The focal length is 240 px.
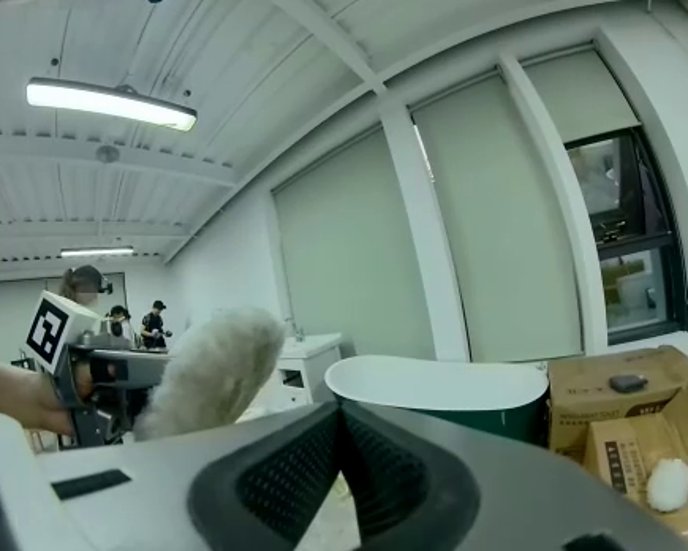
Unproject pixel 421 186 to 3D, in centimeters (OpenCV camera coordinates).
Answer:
(54.8, -63.5, 159.2)

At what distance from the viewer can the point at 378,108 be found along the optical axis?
5.604ft

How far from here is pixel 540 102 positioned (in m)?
1.048

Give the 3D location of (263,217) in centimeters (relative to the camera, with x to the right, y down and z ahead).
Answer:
(-90.4, -64.8, 256.7)

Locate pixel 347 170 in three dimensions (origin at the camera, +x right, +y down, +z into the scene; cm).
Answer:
(2.8, -96.6, 208.8)

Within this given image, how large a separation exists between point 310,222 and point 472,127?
1.650 metres

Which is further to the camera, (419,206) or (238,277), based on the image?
(238,277)

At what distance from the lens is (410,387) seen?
147.4cm

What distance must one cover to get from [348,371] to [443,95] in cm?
222.3

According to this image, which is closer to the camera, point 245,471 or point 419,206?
point 245,471

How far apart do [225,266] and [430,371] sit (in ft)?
9.351

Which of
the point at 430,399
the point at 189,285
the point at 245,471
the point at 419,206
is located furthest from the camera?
the point at 189,285

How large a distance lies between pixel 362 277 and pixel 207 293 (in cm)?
272.7

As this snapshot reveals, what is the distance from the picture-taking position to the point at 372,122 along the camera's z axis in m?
1.870

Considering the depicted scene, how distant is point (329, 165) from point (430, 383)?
2062 mm

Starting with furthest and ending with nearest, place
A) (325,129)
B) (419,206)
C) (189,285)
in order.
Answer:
(189,285) > (325,129) > (419,206)

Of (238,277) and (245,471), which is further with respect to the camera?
(238,277)

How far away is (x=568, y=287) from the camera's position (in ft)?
3.889

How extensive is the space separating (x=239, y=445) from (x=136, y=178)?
328.5cm

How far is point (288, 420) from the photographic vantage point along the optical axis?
94 mm

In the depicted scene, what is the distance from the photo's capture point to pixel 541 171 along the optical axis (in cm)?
123.3

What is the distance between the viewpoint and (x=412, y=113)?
5.604ft

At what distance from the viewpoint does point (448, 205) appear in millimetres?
1616
